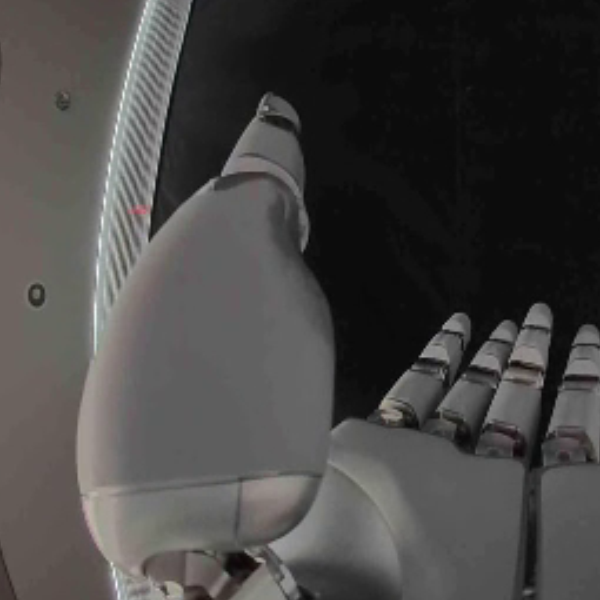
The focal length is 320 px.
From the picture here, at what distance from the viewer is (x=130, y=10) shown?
0.992 metres

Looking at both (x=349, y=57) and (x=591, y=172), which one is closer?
(x=591, y=172)

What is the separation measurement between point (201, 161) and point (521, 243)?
0.885 meters

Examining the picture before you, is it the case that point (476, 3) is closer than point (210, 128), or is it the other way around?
point (476, 3)

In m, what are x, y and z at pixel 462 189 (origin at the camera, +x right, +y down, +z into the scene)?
(0.281, -0.151, 0.492)

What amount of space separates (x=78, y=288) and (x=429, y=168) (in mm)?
1186

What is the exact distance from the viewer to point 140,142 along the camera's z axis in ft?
3.557

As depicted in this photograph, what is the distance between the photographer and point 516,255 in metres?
0.437

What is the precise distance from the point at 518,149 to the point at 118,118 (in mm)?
1272

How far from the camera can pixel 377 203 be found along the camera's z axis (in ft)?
1.943

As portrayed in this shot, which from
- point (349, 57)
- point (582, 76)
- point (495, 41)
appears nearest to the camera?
point (582, 76)

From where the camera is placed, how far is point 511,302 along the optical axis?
443 mm

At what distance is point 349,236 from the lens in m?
0.631

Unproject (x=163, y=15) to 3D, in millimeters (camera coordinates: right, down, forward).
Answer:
(-599, -888, 1039)

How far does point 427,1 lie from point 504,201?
1.291 feet

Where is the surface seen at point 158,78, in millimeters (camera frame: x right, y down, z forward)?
(-576, -657, 1070)

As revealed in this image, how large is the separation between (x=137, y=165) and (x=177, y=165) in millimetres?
208

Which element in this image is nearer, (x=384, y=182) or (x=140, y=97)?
(x=384, y=182)

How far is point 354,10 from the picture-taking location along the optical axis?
0.617 meters

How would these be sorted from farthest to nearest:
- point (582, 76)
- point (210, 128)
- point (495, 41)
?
1. point (210, 128)
2. point (495, 41)
3. point (582, 76)

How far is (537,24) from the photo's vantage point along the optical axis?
382 mm

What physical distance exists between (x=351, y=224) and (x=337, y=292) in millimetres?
115

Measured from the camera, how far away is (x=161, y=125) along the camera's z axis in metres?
1.101
